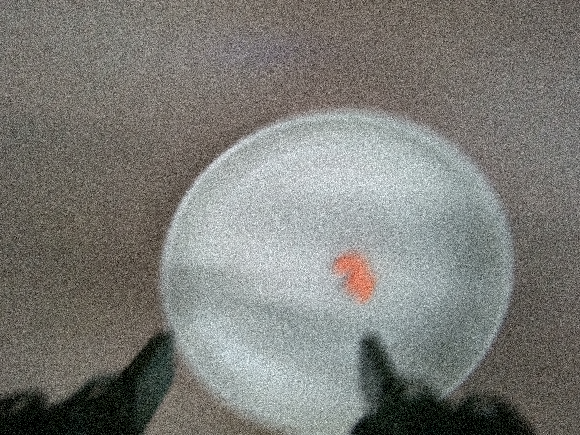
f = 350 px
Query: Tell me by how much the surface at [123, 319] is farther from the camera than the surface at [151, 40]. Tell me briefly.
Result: It's 4.1 cm deeper.
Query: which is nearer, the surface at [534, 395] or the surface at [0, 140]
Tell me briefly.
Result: The surface at [0, 140] is nearer.
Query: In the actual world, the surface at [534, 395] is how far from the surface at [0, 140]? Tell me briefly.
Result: Just about 38.2 cm.
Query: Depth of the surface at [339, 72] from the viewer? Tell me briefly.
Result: I'd estimate 19.4 cm.
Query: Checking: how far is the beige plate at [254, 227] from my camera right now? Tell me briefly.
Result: About 20.9 cm.
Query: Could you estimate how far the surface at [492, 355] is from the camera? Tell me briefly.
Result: Looks like 23.5 cm.
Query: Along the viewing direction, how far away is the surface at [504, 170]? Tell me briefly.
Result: I'd estimate 20.6 cm.
